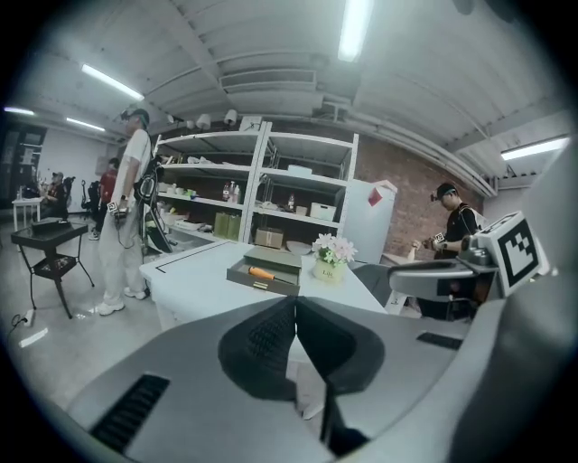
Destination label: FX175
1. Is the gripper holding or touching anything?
No, the gripper doesn't appear to be holding anything.
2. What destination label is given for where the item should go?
The destination label is FX175.
3. Find out if the spot at pixel [170, 176] is farther than 2.8 feet from the camera
yes
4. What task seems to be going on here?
Possibly handling a tool at a box
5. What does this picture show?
A wide-angle view from a gripper facing a white table with an open box, an orange-handled tool and a pot of flowers, with shelves and several people in the room behind.
